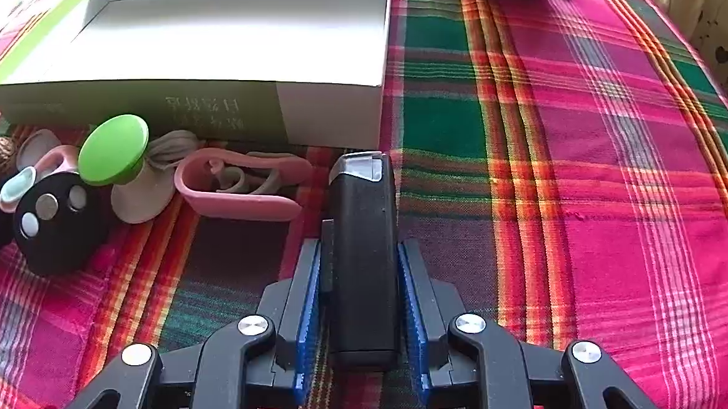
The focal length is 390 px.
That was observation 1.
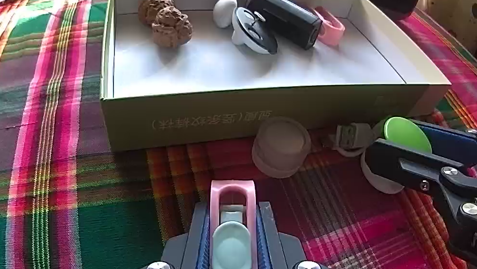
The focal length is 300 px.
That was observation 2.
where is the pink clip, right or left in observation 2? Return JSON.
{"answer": "right"}

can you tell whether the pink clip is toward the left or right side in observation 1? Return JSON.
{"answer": "left"}

